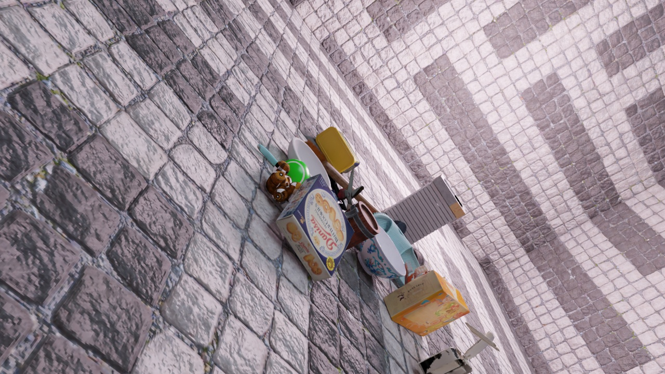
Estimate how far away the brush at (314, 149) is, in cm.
132.9
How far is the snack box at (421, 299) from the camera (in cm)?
118.7
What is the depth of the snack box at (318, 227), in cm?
88.2
